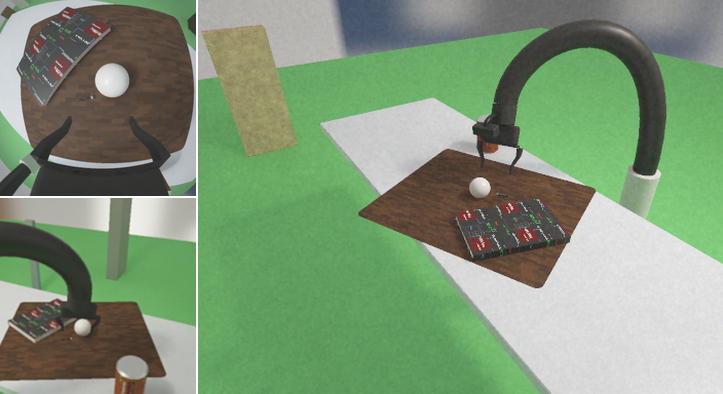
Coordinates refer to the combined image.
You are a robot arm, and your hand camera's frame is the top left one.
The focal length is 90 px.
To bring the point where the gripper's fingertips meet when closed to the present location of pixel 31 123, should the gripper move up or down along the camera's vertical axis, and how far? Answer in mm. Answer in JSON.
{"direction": "down", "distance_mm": 44}

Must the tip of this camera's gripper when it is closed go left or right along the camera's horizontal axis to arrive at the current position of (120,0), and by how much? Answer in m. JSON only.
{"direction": "right", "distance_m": 0.298}

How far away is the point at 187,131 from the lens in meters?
0.158

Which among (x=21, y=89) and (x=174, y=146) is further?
(x=21, y=89)

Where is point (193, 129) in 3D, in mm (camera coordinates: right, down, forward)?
(297, 101, 154)

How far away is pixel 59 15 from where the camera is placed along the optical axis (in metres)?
0.157

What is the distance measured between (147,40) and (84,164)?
0.355m

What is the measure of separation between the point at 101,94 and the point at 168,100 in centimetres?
15.6

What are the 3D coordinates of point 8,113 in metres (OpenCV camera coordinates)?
(-0.359, 0.059, 0.230)

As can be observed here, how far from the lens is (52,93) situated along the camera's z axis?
18.9 cm

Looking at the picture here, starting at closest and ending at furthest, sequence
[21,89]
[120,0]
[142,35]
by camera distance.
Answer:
[142,35], [21,89], [120,0]

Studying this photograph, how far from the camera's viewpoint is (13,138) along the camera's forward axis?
45.16 inches

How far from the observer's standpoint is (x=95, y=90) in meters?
0.181

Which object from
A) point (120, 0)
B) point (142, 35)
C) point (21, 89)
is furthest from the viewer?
point (120, 0)

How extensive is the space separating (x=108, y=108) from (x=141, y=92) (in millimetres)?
74

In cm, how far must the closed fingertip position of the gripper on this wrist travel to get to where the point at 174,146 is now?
24.4

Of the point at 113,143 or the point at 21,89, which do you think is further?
the point at 21,89

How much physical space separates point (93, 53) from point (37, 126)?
238 mm

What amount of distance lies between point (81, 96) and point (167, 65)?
20.8cm

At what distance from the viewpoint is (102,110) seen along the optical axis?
18.3 centimetres

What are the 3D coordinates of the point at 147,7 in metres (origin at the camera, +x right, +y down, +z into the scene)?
(0.684, -1.309, 0.683)

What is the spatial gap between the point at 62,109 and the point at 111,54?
0.162m

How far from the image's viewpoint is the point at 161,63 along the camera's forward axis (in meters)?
0.158

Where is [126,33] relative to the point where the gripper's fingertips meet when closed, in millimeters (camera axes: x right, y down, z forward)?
(59, -178, 37)

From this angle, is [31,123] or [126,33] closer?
[126,33]

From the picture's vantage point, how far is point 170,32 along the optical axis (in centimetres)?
14.4

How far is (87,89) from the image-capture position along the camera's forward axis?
0.600 feet
